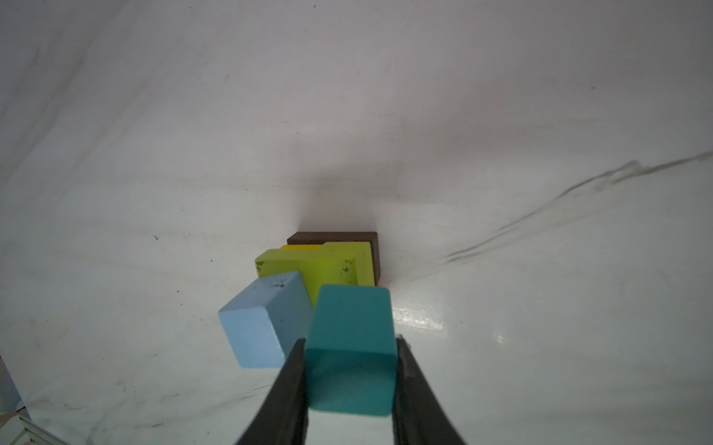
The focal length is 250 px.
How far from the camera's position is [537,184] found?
5.00 inches

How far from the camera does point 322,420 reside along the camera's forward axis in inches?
8.86

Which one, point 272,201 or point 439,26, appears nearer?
point 439,26

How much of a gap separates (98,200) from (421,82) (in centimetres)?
31.0

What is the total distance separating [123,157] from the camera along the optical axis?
21.7 cm

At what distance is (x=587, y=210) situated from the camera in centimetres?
12.3

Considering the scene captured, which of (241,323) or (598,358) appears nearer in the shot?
(241,323)

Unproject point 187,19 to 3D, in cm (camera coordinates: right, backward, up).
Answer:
(-10.6, -16.5, 11.9)

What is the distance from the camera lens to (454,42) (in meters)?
0.123

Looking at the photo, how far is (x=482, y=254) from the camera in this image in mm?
144

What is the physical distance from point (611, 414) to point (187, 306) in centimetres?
32.6

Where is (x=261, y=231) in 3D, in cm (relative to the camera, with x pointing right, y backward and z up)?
(-6.6, -19.1, -1.5)

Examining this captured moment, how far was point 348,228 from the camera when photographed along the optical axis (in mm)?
167

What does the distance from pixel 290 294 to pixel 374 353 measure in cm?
5.6

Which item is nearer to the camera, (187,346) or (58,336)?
(187,346)

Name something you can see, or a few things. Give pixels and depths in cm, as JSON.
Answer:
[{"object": "brown slab", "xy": [331, 236], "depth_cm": 16.6}]

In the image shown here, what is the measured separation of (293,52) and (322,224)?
0.101 meters

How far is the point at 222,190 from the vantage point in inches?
7.56
